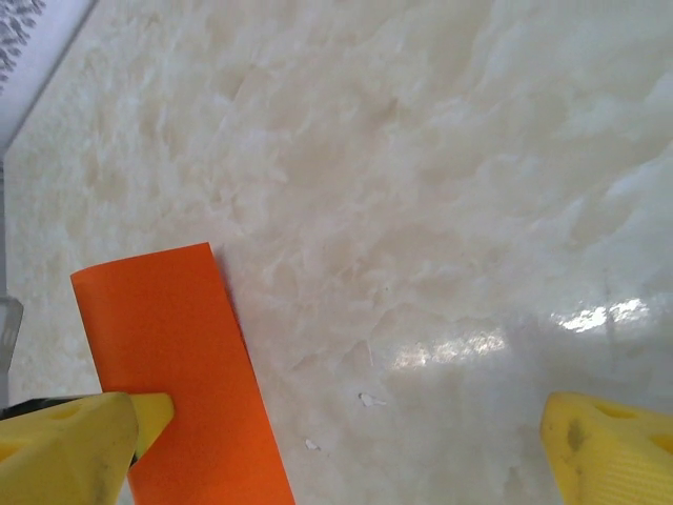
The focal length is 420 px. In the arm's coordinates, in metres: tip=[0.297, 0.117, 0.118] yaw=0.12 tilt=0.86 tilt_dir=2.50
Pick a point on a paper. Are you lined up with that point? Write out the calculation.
Paper: pixel (179, 357)
Spot straight below the gripper: (502, 358)
Gap right in the picture ≈ -0.185 m
Gap up in the picture ≈ -0.010 m
Picture right, in the arm's axes = (cos(yaw), sin(yaw)) = (cos(0.12), sin(0.12)) = (0.993, 0.120)
Picture up, in the arm's axes = (-sin(yaw), cos(yaw)) = (-0.120, 0.993)
Move = gap right × picture right + gap up × picture up = -0.185 × (0.993, 0.120) + (-0.010) × (-0.120, 0.993) = (-0.183, -0.032) m
Target = tip + move = (0.297, 0.117) + (-0.183, -0.032) = (0.114, 0.085) m
Length of the move = √((-0.183)² + (-0.032)²) = 0.186 m
Lined up (within 0.02 m)? 0.186 ≥ 0.02, so no
